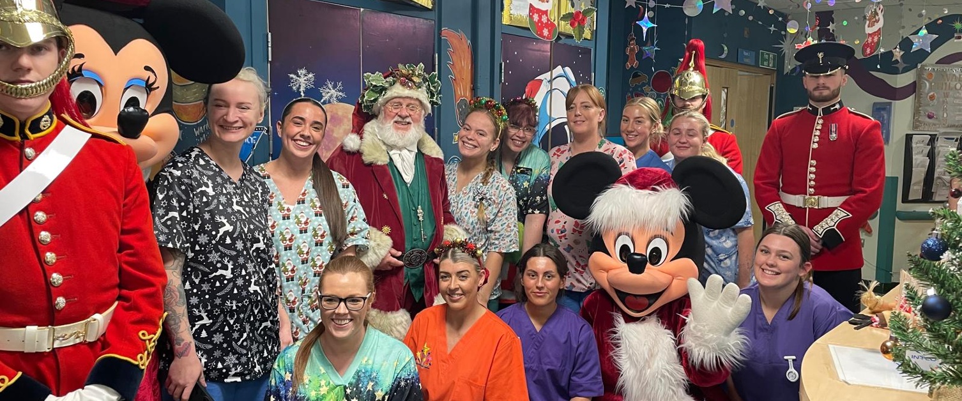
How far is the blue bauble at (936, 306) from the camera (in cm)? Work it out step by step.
Endpoints: (919, 309), (952, 308)
Actual span ≈ 6.3 cm
Span in pixels = √((952 - 919)² + (309 - 308)²) = 33 px
Focal length ≈ 720 px
Depth = focal length · actual span / span in pixels = 720 · 6.3 / 33 = 137.5 cm
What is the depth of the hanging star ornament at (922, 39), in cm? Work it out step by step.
Endpoints: (908, 36), (937, 36)
Actual span ≈ 27.0 cm
Span in pixels = 937 - 908 = 29 px
Depth = focal length · actual span / span in pixels = 720 · 27.0 / 29 = 670.3 cm
